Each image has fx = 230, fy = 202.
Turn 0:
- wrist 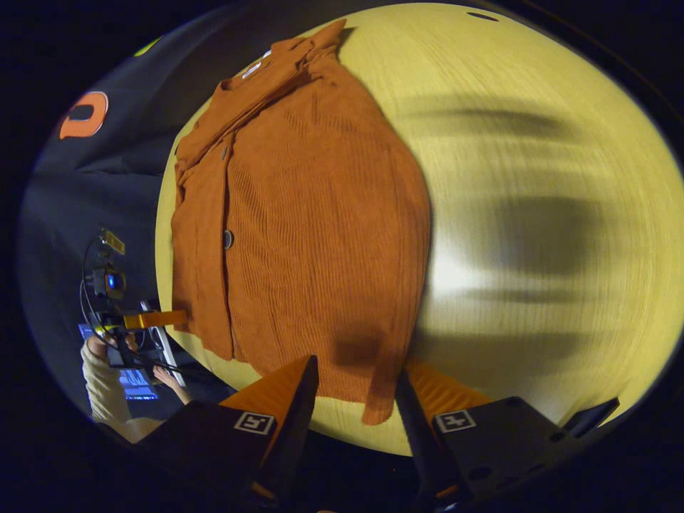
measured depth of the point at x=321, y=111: 16.6 centimetres
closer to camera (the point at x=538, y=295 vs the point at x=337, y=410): the point at x=538, y=295
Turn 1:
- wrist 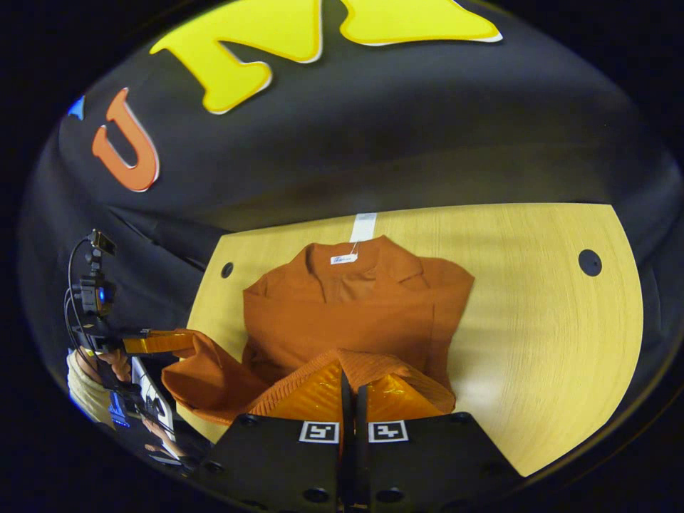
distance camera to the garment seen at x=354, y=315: 36.5 centimetres
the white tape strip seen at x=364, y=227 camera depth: 47.2 centimetres
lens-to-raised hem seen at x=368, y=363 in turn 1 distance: 12.3 centimetres
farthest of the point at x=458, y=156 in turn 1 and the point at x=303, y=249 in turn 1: the point at x=303, y=249 in turn 1
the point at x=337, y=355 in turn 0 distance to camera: 15.3 centimetres
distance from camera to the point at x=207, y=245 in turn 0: 26.1 centimetres
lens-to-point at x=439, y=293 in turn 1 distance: 31.7 centimetres
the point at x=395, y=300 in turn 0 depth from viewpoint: 13.2 centimetres
